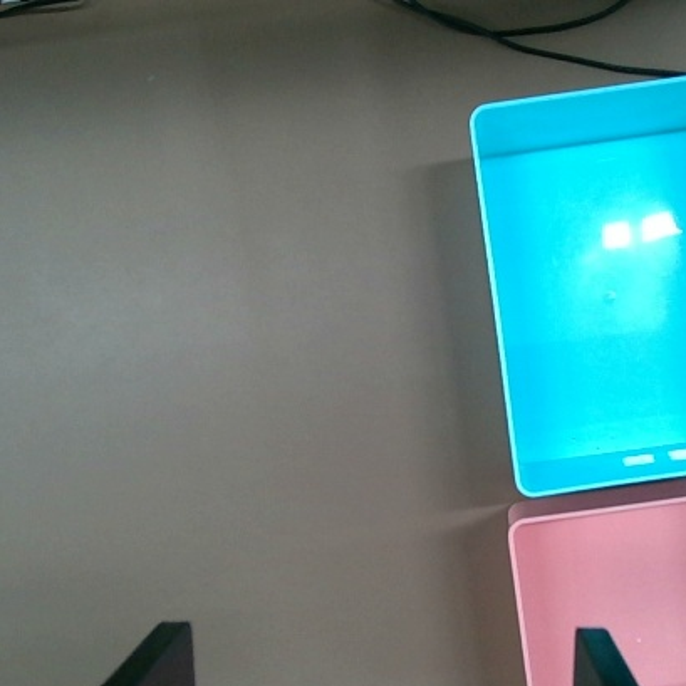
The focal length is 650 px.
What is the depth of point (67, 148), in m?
0.624
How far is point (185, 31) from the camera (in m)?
0.616
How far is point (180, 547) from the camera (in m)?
0.645
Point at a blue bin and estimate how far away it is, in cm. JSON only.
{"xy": [634, 230], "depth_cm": 62.4}
